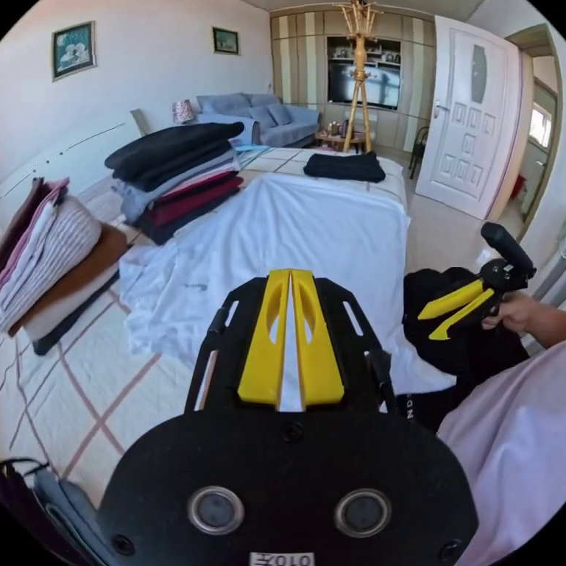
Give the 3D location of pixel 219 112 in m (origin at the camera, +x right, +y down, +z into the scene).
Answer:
(-0.721, -1.923, 1.786)

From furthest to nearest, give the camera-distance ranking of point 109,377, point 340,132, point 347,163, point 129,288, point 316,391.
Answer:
point 340,132
point 347,163
point 129,288
point 109,377
point 316,391

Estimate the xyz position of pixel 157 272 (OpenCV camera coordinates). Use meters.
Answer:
(-0.283, -0.021, 0.418)

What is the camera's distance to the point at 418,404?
274mm

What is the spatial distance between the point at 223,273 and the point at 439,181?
7.875ft

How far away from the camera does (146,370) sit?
27.0cm

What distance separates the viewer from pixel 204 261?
429mm

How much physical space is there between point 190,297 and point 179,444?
1.139 feet

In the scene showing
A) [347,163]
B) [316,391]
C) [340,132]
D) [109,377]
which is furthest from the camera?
[340,132]

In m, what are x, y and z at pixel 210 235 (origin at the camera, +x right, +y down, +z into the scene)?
(-0.185, -0.119, 0.497)

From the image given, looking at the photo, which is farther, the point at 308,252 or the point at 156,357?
the point at 308,252

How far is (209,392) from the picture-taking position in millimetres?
62

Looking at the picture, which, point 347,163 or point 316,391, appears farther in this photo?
point 347,163

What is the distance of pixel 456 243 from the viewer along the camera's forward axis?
135.2 centimetres

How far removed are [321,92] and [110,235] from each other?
3.947 meters

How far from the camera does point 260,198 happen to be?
2.019ft

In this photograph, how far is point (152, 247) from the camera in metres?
0.484

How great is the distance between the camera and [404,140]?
2574mm

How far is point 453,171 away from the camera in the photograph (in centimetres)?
147.3

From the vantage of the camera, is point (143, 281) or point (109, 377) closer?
point (109, 377)

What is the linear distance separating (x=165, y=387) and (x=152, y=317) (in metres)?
0.126

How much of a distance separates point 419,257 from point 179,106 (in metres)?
2.649

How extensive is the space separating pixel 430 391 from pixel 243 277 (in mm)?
392
